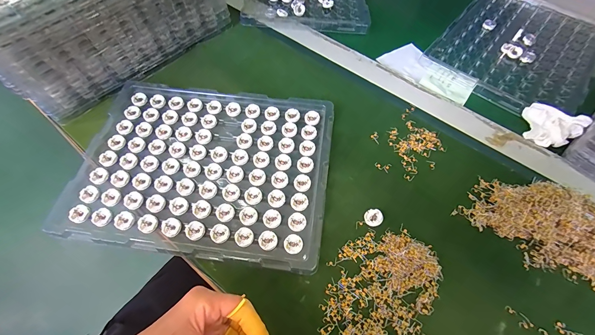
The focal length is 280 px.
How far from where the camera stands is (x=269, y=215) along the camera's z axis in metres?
0.358

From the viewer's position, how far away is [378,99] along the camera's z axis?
45.7cm

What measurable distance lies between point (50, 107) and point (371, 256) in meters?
0.510

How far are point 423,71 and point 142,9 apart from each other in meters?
0.475

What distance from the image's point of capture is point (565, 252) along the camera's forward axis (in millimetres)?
335

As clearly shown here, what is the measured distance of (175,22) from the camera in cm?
47.0

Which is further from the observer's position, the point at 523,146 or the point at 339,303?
the point at 523,146

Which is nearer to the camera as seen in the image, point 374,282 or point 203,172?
point 374,282

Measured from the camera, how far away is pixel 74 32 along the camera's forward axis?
1.204ft

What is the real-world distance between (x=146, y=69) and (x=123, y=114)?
99mm

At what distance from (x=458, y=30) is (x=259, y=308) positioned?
2.034 ft

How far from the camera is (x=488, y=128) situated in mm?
433

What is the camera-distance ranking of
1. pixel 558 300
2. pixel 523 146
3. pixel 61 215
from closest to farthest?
pixel 558 300 → pixel 61 215 → pixel 523 146

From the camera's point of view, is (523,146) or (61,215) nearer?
(61,215)

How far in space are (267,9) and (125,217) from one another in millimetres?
467

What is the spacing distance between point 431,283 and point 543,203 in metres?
0.166

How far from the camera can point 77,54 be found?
1.279 ft

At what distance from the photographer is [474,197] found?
0.376 meters

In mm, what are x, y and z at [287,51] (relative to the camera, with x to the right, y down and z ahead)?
(-18, -211, 503)

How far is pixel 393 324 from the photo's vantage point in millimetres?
309

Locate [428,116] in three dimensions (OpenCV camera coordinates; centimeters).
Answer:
(20.8, -8.1, 44.1)

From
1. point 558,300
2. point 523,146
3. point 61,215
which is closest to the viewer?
point 558,300

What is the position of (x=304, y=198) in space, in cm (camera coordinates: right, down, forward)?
(1.0, 4.2, 37.0)
